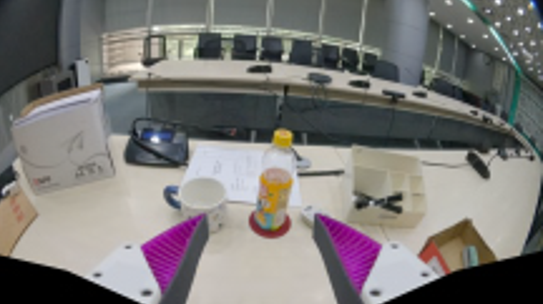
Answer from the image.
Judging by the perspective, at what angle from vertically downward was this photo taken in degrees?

59°

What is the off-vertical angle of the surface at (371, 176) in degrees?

2°

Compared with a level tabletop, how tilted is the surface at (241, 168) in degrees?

4°

